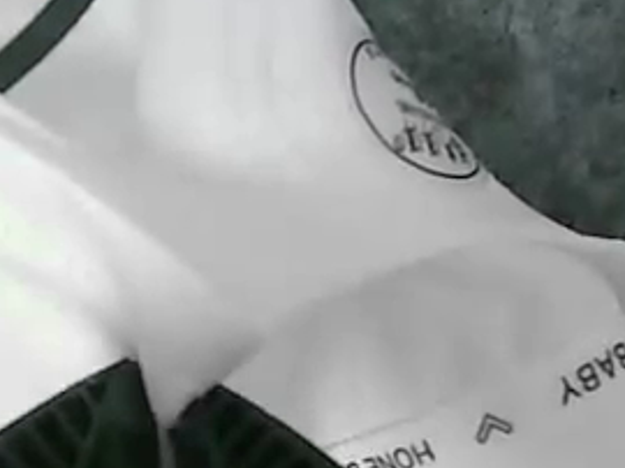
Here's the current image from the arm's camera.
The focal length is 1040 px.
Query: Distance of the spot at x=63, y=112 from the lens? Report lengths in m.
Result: approx. 0.143 metres
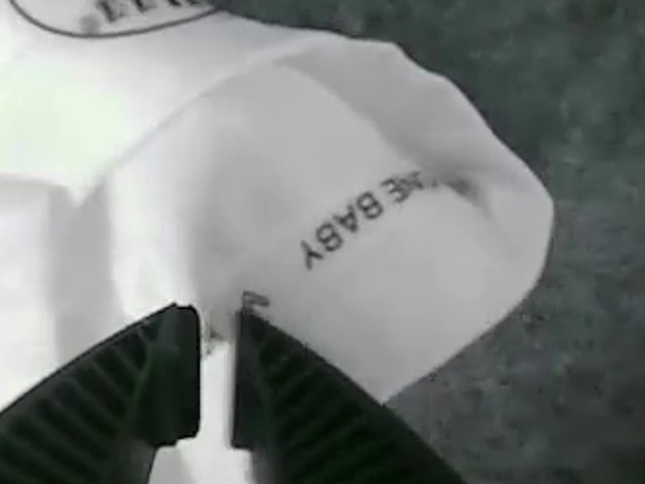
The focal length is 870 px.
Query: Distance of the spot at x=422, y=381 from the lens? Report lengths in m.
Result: approx. 0.174 metres
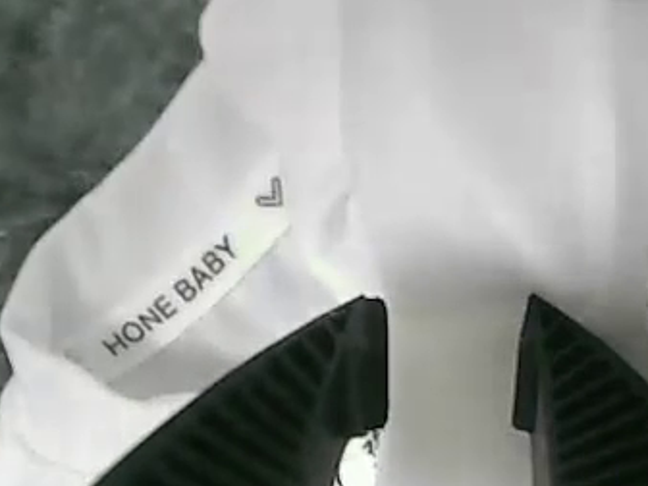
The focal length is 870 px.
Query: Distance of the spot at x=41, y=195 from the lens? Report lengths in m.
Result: approx. 0.151 metres
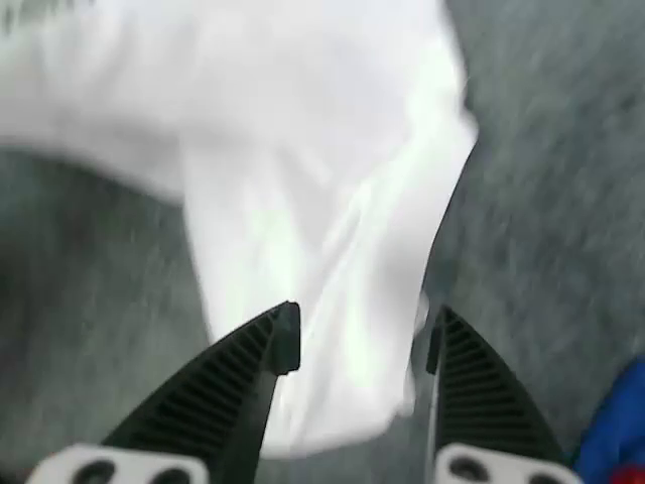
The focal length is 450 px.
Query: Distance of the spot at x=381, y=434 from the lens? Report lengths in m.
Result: approx. 0.263 metres
